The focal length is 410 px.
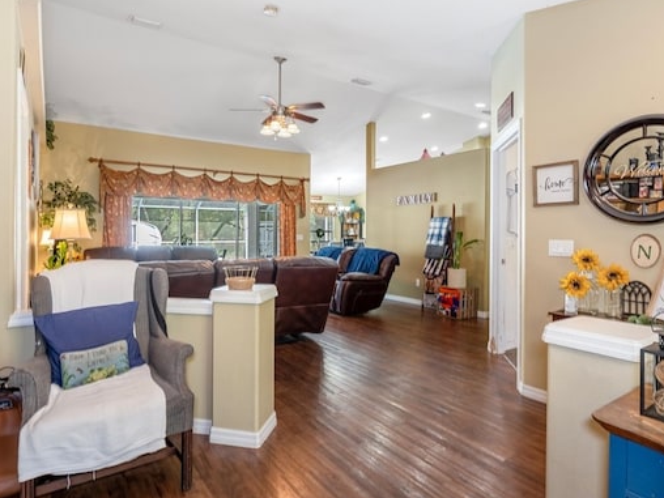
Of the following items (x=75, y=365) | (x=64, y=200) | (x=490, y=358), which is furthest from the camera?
(x=64, y=200)

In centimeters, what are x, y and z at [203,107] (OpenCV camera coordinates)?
(-211, -231, 659)

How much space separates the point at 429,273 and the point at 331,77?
11.1ft

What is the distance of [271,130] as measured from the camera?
515 cm

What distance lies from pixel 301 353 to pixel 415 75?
3410mm

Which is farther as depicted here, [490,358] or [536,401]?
[490,358]

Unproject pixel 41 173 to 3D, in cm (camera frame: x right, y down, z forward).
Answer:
(-439, -115, 606)

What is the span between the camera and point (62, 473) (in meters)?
1.64

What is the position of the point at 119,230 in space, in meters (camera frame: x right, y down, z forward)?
(-3.56, -0.31, 6.75)

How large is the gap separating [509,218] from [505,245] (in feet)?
0.94

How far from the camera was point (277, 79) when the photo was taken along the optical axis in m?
5.94

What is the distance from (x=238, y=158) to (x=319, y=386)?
225 inches

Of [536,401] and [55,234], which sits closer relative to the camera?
[536,401]

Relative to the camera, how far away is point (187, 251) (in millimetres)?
7194

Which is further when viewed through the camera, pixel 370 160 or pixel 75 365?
pixel 370 160

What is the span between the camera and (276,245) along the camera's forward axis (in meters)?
8.48

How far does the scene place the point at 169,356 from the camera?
2.08m

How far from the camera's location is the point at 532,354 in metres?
3.22

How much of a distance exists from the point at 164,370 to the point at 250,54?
171 inches

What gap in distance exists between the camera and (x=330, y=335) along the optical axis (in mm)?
5044

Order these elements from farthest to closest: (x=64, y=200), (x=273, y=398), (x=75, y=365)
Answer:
(x=64, y=200), (x=273, y=398), (x=75, y=365)

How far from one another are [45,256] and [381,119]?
6125 mm

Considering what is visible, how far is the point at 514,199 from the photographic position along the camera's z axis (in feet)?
14.2
